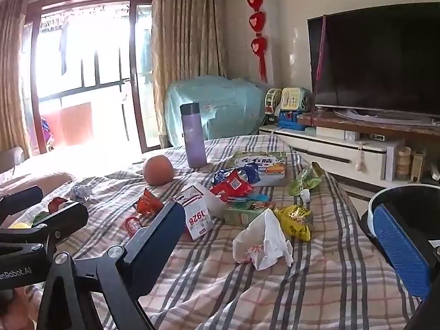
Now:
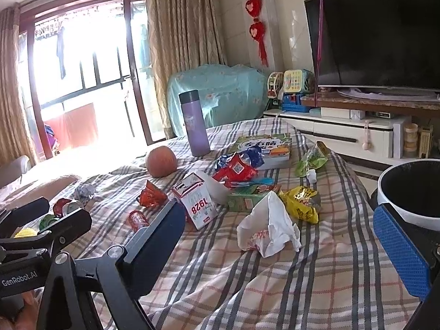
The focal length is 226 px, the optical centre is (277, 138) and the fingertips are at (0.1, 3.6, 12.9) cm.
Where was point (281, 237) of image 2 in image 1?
[275, 253]
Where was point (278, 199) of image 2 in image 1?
[273, 217]
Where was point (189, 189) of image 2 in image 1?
[189, 201]
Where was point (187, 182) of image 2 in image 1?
[187, 195]
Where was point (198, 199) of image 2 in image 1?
[196, 211]
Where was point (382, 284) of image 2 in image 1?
[369, 299]
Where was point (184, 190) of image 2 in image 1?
[184, 201]
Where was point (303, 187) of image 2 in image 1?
[297, 206]
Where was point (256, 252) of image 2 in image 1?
[250, 265]
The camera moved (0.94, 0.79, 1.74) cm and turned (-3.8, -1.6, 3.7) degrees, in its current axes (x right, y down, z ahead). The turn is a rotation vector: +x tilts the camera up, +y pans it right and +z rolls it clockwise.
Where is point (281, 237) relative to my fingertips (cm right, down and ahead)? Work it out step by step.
In image 1: (275, 253)
Lens distortion: too large to triangulate
Estimated depth: about 25.7 cm
Right of the camera: about 0.5 cm
Down from the camera: about 12.2 cm
From the fingertips = (right, down, depth) - fingertips = (0.5, 12.2, 25.7) - (0.1, 3.6, 12.9) = (0.4, 8.6, 12.8) cm
Between the fingers? no
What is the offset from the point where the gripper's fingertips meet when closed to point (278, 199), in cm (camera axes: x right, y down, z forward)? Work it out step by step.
In image 1: (273, 217)
Lens distortion: small
With the camera's turn undone = (273, 217) rotated by (3.8, 1.6, -3.7) degrees = (284, 200)
Parallax in x = 284 - 278 = 6 px, too small to triangulate
Estimated depth: about 28.3 cm
Right of the camera: about 0.1 cm
Down from the camera: about 7.9 cm
From the fingertips = (right, down, depth) - fingertips = (0.1, 7.9, 28.3) - (0.1, 3.6, 12.9) = (0.0, 4.3, 15.4) cm
Between the fingers? no
